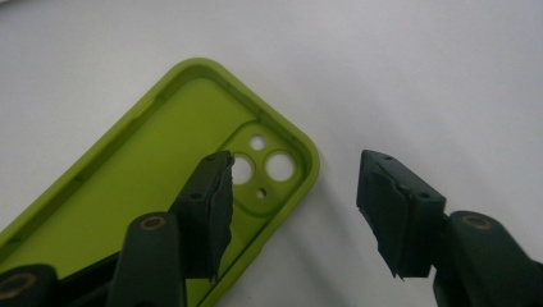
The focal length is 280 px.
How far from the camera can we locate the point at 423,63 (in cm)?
13.9

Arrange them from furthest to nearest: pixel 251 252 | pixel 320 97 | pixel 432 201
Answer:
1. pixel 320 97
2. pixel 251 252
3. pixel 432 201

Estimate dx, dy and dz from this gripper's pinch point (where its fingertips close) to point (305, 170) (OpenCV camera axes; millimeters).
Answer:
(6, 1, 11)

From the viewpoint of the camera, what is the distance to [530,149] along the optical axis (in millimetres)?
134

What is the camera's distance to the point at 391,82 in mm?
136

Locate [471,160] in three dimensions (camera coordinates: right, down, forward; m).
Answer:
(0.095, 0.003, 0.131)

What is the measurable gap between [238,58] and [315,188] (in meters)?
0.07

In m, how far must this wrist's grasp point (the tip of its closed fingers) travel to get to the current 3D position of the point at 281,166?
0.01

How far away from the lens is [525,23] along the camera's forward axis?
0.15 m

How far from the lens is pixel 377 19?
0.467 feet

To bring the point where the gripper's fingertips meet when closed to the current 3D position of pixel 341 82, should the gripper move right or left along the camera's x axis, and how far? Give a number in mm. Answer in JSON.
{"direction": "right", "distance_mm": 25}

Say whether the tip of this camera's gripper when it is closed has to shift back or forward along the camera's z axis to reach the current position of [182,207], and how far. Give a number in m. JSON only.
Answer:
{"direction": "back", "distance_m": 0.046}

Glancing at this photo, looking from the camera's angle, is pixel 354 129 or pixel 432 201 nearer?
pixel 432 201

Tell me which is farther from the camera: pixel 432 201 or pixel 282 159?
pixel 282 159

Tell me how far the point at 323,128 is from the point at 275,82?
0.03 meters

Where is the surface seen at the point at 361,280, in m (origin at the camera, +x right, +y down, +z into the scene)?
(0.038, 0.054, 0.117)

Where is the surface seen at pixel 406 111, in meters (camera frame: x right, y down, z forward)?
(0.065, -0.020, 0.133)

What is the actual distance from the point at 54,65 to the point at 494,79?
213 mm

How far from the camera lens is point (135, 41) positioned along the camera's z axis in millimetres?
131

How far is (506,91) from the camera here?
139mm

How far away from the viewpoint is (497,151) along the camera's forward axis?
0.13m

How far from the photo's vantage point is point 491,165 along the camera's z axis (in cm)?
13.1

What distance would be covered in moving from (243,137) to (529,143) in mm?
138

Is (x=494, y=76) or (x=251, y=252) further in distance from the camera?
(x=494, y=76)

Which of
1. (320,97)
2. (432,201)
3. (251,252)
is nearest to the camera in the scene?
(432,201)

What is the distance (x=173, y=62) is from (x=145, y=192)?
62mm
